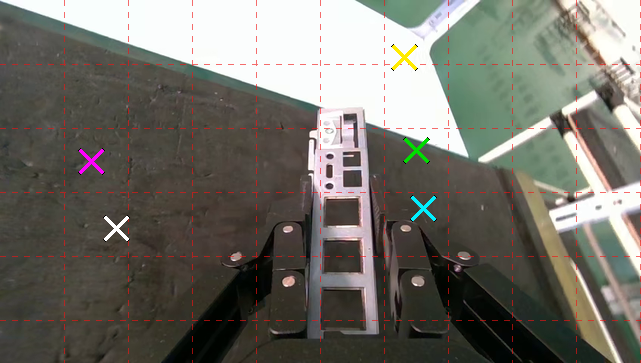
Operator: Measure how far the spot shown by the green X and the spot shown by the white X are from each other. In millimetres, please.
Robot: 213
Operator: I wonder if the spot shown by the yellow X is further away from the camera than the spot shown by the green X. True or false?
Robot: True
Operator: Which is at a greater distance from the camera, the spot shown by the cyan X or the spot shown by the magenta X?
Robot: spot shown by the cyan X
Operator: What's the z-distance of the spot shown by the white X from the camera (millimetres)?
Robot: 133
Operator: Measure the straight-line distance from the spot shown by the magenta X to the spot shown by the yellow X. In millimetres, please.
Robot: 540
